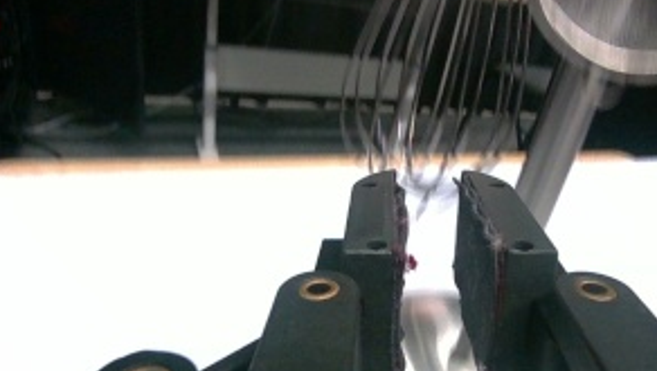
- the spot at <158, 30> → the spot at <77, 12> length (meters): 0.36
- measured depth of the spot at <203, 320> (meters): 0.28
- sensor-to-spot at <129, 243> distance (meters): 0.33
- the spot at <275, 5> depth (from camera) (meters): 1.83
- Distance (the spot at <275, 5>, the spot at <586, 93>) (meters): 1.78
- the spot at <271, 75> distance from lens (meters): 1.74
